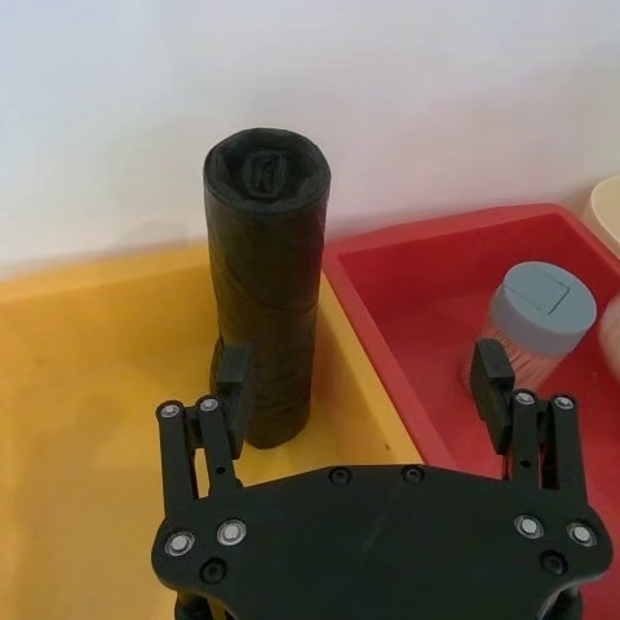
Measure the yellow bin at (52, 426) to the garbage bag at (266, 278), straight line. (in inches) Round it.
7 inches
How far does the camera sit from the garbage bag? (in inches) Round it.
7 inches
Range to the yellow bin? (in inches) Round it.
10 inches
